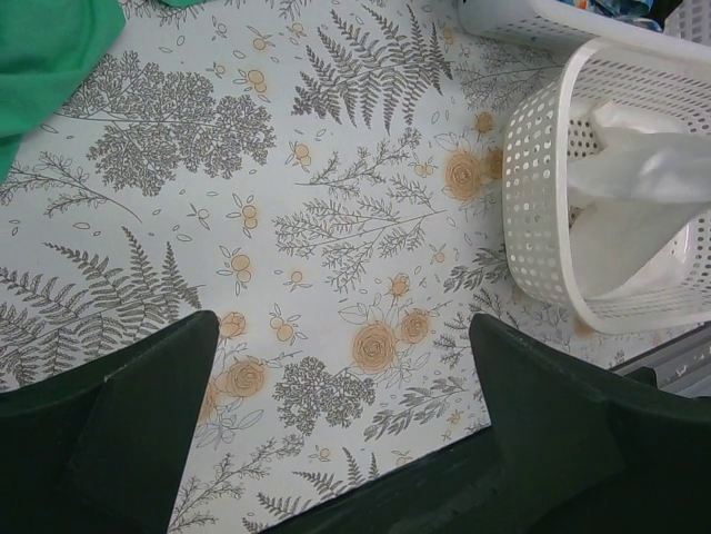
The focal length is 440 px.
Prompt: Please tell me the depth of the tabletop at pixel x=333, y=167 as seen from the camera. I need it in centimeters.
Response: It's roughly 33.6 cm from the lens.

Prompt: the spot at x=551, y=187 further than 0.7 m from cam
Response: no

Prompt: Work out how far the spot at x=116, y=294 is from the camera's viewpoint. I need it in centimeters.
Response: Depth: 27.4 cm.

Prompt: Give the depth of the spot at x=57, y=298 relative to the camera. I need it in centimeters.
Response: The spot at x=57, y=298 sits about 26.0 cm away.

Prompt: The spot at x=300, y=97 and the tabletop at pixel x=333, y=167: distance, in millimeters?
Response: Best guess: 56 mm.

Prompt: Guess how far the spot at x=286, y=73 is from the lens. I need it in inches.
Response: 12.5 in, roughly.

